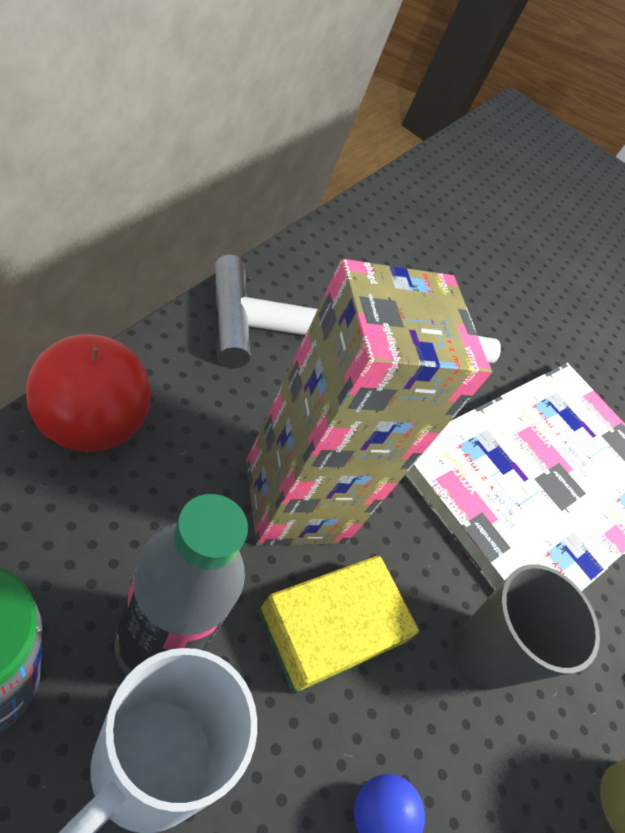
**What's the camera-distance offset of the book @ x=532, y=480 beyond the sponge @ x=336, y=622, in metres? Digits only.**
0.146

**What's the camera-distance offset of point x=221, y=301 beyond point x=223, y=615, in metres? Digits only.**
0.250

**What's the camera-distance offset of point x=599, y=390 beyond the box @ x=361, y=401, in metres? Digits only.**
0.363

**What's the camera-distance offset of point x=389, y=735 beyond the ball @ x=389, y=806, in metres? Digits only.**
0.060

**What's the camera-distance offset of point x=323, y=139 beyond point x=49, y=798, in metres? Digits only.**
0.902

